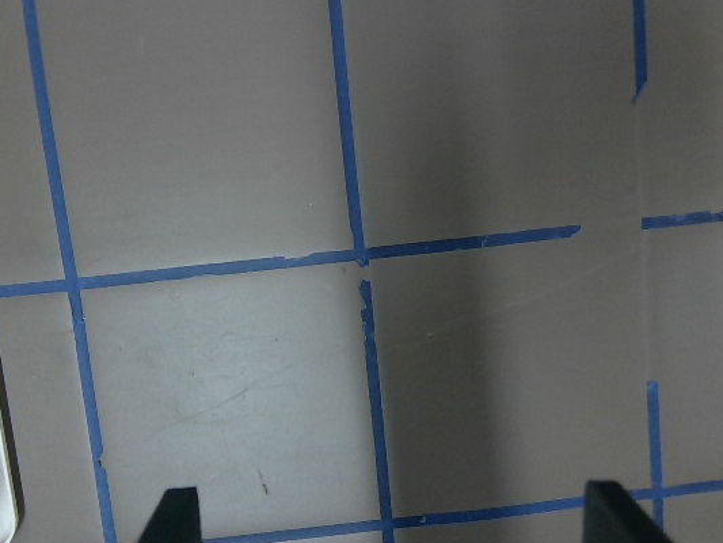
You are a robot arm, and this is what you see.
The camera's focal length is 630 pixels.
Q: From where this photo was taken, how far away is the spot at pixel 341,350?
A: approximately 537 mm
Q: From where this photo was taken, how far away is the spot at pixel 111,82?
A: approximately 500 mm
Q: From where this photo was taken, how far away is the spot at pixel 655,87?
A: approximately 528 mm
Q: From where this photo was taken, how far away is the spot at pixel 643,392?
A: approximately 558 mm
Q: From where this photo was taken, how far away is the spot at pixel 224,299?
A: approximately 525 mm
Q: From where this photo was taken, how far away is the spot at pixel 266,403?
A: approximately 538 mm
